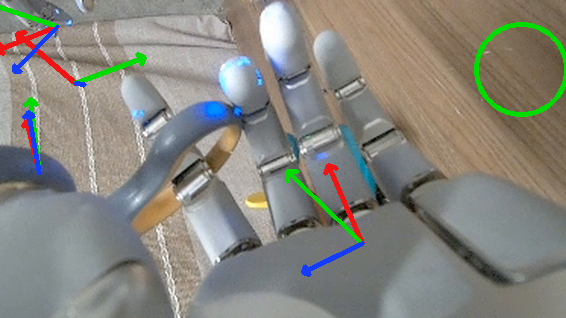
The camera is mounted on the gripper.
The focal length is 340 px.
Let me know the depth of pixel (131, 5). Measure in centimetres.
94.8 cm.
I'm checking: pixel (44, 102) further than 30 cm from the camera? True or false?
True.
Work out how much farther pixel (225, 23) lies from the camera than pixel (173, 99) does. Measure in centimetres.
18.9 cm.
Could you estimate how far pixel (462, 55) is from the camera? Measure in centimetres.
30.4 cm.
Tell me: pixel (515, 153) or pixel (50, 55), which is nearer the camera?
Pixel (515, 153).
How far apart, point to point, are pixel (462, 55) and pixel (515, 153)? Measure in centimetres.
8.7 cm.
